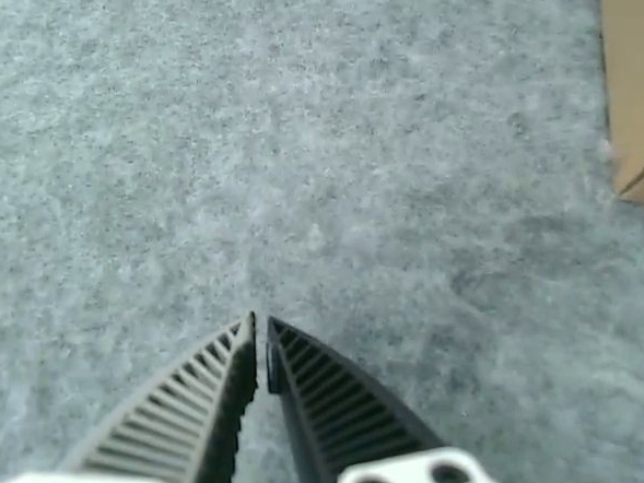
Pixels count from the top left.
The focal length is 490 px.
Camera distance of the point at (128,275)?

0.18 m

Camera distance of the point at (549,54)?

0.21 m

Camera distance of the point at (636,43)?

0.18 m

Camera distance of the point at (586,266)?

0.17 m

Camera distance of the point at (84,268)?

0.18 m

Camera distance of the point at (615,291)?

0.17 m

